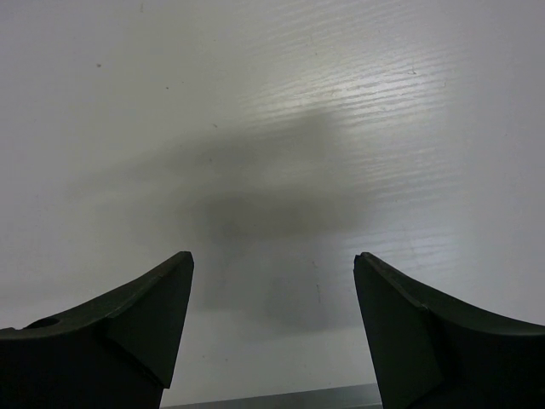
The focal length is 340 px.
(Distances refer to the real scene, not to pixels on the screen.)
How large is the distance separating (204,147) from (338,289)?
0.395 feet

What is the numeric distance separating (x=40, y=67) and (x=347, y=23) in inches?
7.14

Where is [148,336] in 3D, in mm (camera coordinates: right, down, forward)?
(-38, 37, 97)

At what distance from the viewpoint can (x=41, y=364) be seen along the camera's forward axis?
54 millimetres

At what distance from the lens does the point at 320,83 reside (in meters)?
0.185

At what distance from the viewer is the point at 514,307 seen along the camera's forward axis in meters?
0.203

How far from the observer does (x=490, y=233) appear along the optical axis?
195 millimetres

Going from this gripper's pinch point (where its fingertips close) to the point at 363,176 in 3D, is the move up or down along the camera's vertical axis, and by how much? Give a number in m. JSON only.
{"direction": "up", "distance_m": 0.040}

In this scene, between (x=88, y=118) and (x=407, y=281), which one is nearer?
(x=407, y=281)

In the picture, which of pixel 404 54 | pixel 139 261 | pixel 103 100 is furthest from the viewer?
pixel 139 261

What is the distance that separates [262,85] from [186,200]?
0.271 ft

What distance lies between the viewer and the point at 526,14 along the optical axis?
16.8 cm

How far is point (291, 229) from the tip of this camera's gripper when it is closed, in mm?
59

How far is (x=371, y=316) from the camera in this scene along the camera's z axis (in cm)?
12.2

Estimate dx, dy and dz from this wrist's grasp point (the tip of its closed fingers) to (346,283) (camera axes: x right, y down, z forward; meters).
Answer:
(0.045, 0.025, 0.062)

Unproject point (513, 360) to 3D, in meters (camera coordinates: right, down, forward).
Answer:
(0.036, 0.023, 0.051)

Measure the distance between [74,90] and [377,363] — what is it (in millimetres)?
218

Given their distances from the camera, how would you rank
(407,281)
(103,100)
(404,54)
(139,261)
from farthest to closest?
(139,261) → (103,100) → (404,54) → (407,281)

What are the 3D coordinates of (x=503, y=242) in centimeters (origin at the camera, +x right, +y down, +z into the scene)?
(13.2, 2.0, 19.5)

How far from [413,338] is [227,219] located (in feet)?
0.466

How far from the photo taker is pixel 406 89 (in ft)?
0.596

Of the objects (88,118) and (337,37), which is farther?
(88,118)

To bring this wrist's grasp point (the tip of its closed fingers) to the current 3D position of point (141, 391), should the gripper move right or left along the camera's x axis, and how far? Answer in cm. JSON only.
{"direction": "left", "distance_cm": 3.5}

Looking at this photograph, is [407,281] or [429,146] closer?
[407,281]

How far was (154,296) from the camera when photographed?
0.102m

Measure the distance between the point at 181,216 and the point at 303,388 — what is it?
0.145 meters

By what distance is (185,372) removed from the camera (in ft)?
0.783
